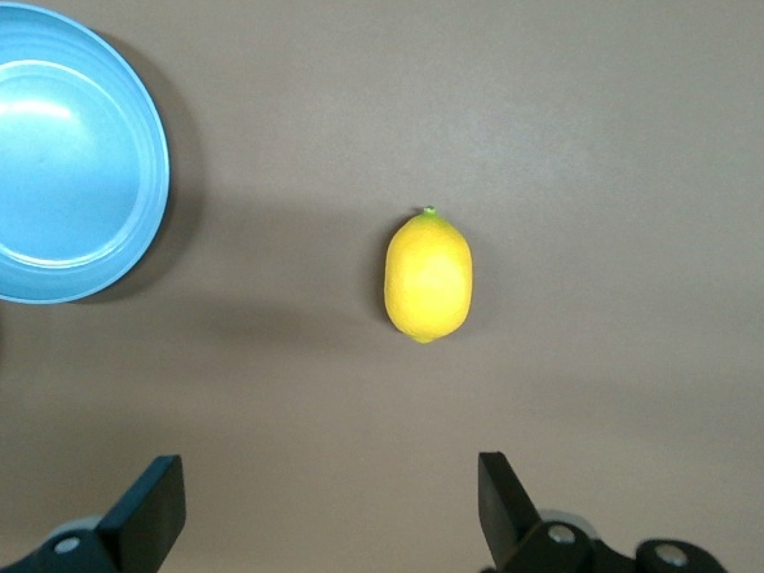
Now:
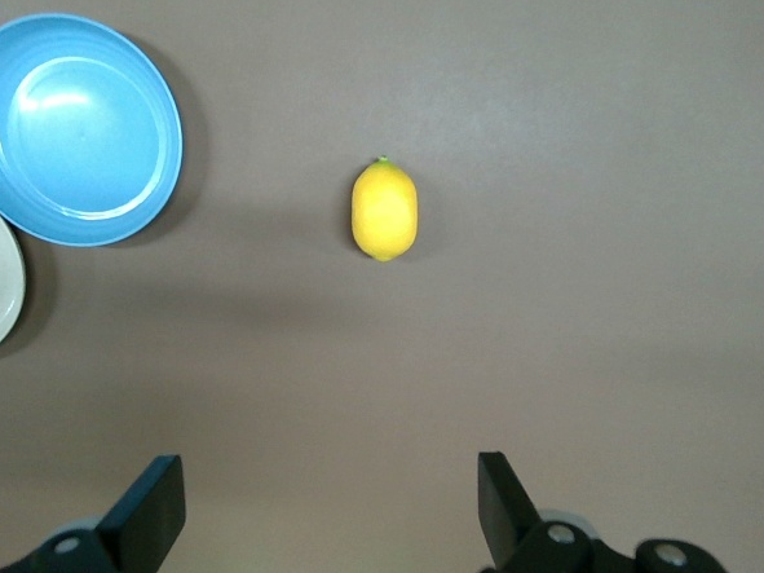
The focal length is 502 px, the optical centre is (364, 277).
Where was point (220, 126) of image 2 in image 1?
[221, 157]
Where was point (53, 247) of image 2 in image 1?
[0, 305]
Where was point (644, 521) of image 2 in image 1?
out of view
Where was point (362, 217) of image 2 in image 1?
[399, 287]
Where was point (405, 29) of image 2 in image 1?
[465, 45]
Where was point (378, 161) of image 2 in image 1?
[422, 212]
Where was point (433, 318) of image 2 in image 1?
[478, 410]
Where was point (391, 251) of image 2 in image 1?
[435, 332]
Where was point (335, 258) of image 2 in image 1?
[359, 329]
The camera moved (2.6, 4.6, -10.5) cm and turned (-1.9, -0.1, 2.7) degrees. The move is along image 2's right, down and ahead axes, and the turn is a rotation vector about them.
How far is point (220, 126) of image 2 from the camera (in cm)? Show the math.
Same point in image 1: (221, 157)
Lens distortion: small
With the camera's turn undone = (221, 157) rotated by (1.9, 0.1, -2.7) degrees = (215, 146)
Parallax in y = 146 - 126 = 20 px
Pixels from centre = 146 - 277 = -131 px
Depth = (focal length * move down - pixels from centre * move ahead) / parallax = (502 * 4.6 - (-131) * (-10.5)) / 20 = (2309.2 - 1375.5) / 20 = 933.7 / 20 = 46.7 cm
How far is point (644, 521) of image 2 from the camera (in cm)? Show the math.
Same point in image 1: out of view, so can't triangulate
Estimated depth ≈ 56.4 cm
